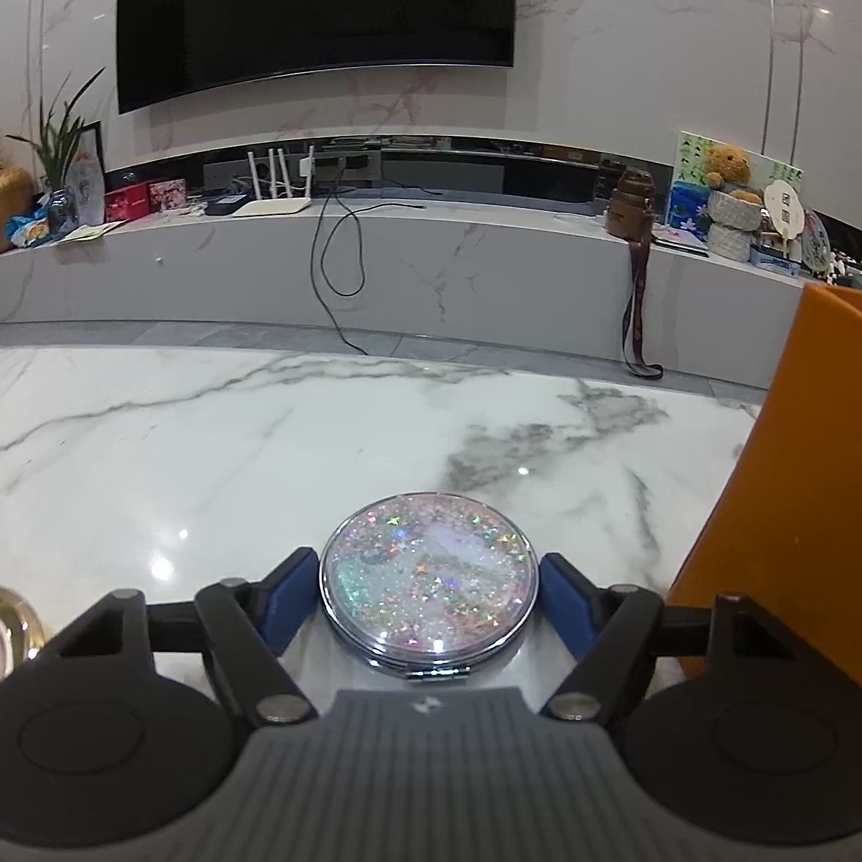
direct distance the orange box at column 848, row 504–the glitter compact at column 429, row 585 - 10.3 centimeters.
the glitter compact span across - 5.8 centimeters.
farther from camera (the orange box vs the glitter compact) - The glitter compact.
